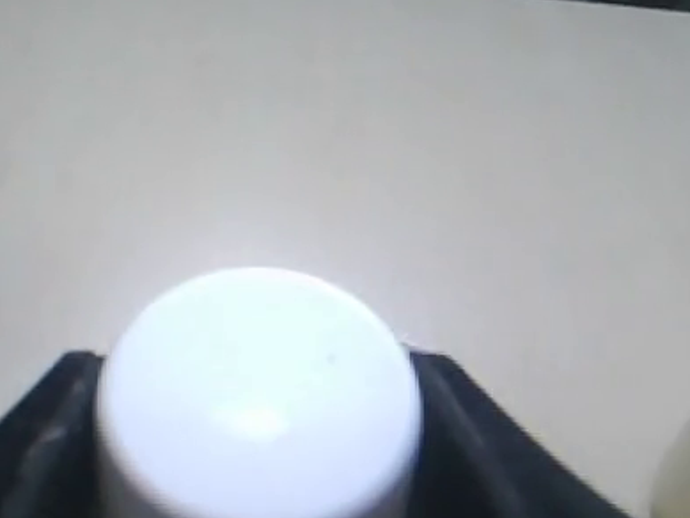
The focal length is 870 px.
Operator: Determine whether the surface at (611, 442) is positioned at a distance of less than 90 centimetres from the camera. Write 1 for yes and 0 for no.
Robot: 1
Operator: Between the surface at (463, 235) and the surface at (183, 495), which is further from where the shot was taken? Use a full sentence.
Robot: As for the surface at (183, 495) and the surface at (463, 235), the farther away is the surface at (463, 235).
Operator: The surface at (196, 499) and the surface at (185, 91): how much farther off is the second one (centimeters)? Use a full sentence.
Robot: From the viewpoint, the surface at (185, 91) is farther than the surface at (196, 499) by approximately 45.4 centimetres.
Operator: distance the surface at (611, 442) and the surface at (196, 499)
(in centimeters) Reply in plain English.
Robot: Straight-line distance, the surface at (611, 442) to the surface at (196, 499): 36.2 centimetres.
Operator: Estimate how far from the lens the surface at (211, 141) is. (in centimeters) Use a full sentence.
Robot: Looking through the camera, the surface at (211, 141) is about 50.8 centimetres away.
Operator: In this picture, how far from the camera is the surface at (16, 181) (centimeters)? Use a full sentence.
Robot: The distance between the lens and the surface at (16, 181) is 45.9 centimetres.
